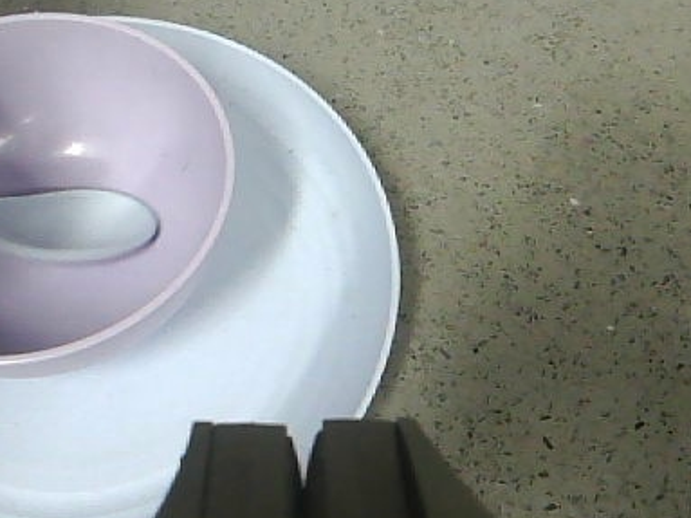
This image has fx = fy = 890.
Need depth of the spot at [56, 322] from the camera. [meters] Return JSON.

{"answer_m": 0.307}

Which is farther away in this picture, the spot at [372, 385] or the spot at [473, 159]? Return JSON.

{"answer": "spot at [473, 159]"}

closer one? the spot at [273, 471] / the spot at [493, 468]
Return JSON.

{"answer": "spot at [273, 471]"}

Who's farther from the camera here, the spot at [132, 156] or the spot at [186, 6]? Return JSON.

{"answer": "spot at [186, 6]"}

